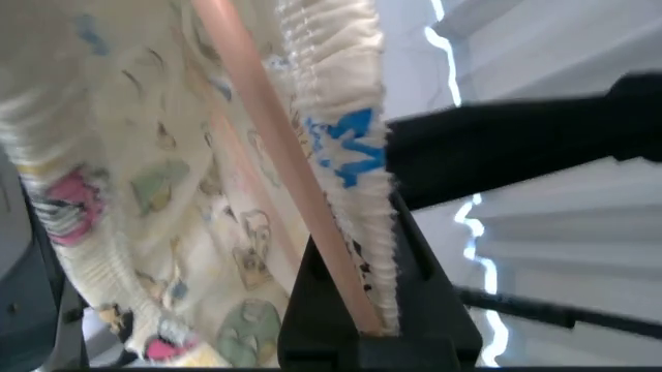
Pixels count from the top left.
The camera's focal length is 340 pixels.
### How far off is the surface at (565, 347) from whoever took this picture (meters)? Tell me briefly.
The scene depth at the surface at (565, 347) is 1.18 m.

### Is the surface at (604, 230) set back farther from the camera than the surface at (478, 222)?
no

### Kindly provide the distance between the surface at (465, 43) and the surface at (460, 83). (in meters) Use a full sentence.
The distance separating the surface at (465, 43) and the surface at (460, 83) is roughly 0.16 m.

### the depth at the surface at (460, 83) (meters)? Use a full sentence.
The estimated depth of the surface at (460, 83) from the camera is 1.47 m.

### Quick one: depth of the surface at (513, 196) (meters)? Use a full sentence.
The range from the camera to the surface at (513, 196) is 1.33 m.

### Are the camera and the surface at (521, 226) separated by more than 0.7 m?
yes

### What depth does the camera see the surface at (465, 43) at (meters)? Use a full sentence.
As far as I can tell, the surface at (465, 43) is 1.42 m from the camera.

